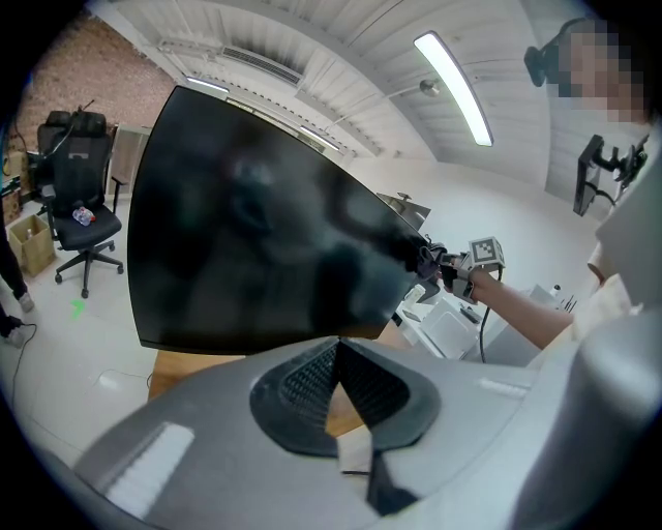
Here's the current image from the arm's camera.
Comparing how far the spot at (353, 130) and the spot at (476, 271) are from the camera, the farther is the spot at (353, 130).
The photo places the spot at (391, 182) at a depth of 292.7 cm.
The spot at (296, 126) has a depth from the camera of 374.3 cm.
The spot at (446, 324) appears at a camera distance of 74.5 cm.
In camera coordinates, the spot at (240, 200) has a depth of 15.3 cm.
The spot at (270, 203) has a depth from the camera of 17.1 cm.
